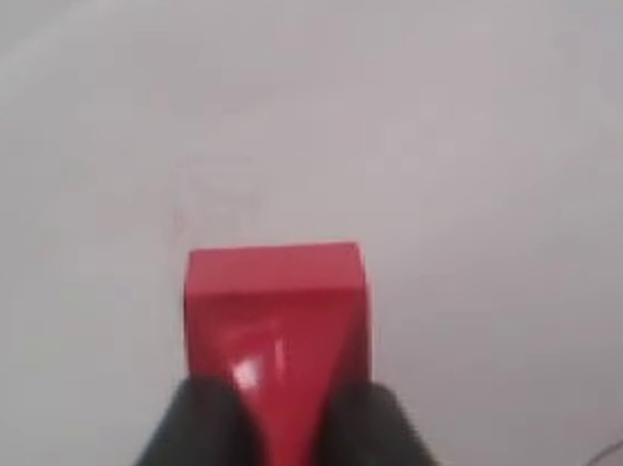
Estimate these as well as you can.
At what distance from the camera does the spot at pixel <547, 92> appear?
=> 6.9 inches
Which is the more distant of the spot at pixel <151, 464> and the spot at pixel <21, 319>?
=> The spot at pixel <21, 319>
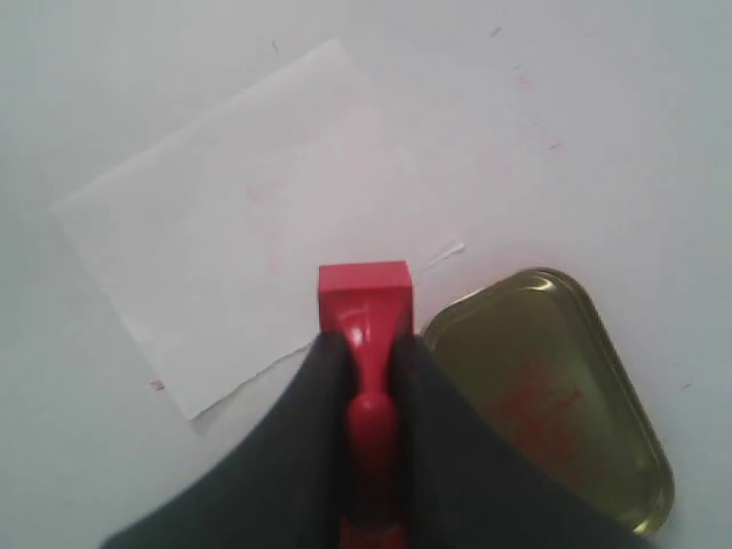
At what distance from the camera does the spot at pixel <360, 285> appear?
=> 4.8 inches
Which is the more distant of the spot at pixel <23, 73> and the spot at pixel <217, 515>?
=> The spot at pixel <23, 73>
